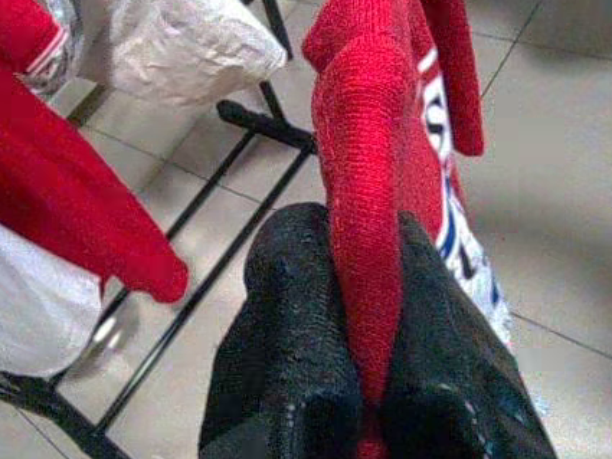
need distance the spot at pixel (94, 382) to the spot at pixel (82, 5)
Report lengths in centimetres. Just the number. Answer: 66.7
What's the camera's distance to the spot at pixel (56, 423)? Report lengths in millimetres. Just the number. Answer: 995
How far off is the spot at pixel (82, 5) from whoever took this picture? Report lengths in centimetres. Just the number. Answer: 68.3
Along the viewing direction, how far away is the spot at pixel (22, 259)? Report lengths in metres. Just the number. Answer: 0.697
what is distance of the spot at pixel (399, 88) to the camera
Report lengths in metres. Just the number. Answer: 0.069
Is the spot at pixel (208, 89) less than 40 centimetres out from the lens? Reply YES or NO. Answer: NO
